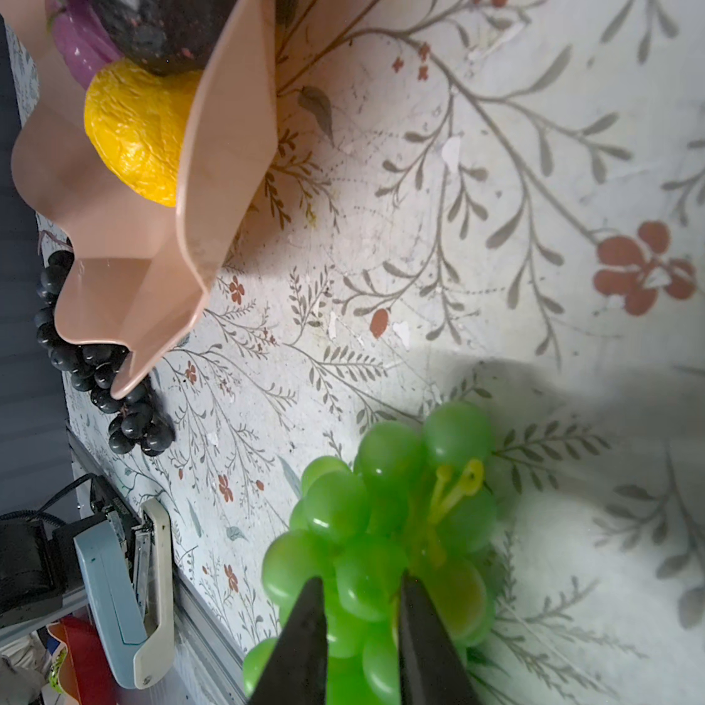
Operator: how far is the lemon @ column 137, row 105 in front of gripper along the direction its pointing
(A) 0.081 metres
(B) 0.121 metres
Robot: B
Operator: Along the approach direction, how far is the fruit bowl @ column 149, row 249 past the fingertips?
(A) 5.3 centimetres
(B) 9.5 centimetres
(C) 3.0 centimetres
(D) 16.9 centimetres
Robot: D
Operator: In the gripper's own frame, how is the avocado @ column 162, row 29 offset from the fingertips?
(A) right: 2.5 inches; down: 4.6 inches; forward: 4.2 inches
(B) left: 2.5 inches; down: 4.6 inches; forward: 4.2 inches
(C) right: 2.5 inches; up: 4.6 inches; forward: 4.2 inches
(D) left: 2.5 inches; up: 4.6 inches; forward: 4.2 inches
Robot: D
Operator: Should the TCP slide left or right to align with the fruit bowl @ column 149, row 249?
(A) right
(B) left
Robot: B
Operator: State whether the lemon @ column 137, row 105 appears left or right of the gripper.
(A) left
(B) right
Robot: A
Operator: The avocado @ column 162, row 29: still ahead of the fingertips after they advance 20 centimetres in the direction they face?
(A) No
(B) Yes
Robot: A
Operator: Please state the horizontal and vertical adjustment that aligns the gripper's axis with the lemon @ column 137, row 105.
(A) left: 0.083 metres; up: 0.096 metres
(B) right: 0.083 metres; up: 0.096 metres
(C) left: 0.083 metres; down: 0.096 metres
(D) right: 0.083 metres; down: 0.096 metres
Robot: A
